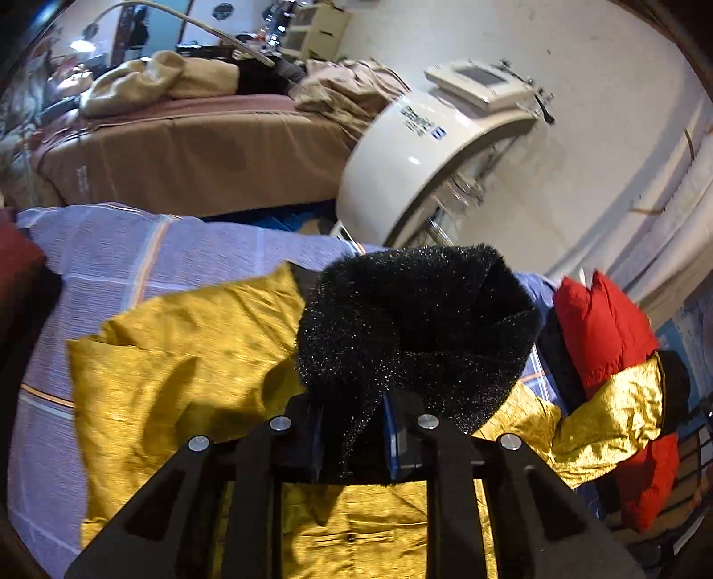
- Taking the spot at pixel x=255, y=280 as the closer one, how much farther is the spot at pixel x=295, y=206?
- 91.4 cm
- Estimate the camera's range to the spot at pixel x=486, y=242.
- 112.5 cm
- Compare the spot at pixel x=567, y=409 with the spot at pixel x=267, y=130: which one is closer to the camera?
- the spot at pixel x=567, y=409
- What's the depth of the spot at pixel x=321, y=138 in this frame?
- 94.0 cm
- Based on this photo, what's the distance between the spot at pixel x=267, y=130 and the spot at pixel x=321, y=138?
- 23.0 cm
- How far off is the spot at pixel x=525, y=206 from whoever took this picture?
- 91.9 cm
